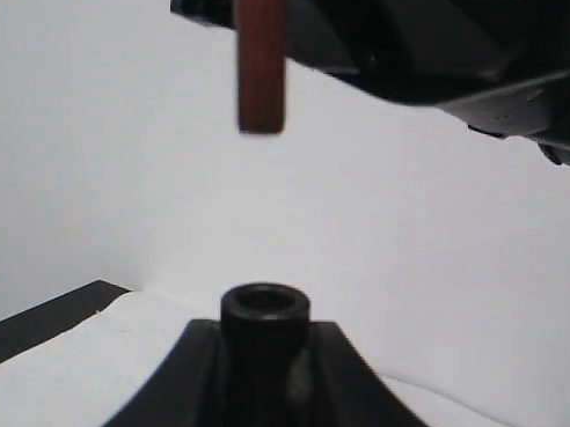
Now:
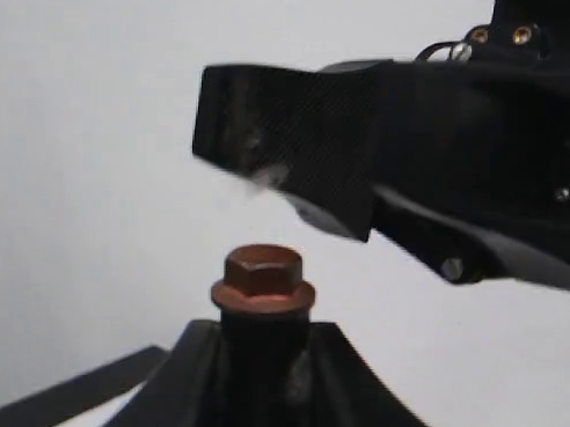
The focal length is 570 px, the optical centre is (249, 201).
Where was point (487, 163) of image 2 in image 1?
moved
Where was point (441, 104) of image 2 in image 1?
moved
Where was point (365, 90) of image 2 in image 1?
moved
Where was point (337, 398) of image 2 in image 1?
on the gripper
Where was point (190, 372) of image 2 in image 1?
on the gripper
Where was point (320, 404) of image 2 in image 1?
on the gripper
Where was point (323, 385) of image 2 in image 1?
on the gripper
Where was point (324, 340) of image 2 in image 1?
on the gripper
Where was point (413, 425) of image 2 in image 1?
on the gripper
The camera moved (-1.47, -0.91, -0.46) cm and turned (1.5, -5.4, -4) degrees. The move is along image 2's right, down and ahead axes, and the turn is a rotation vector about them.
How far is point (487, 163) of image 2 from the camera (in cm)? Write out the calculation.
In image 1: it moved, so can't triangulate
Depth ≈ 13.1 cm
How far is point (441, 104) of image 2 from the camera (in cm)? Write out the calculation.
In image 1: it moved, so can't triangulate
Depth ≈ 12.7 cm
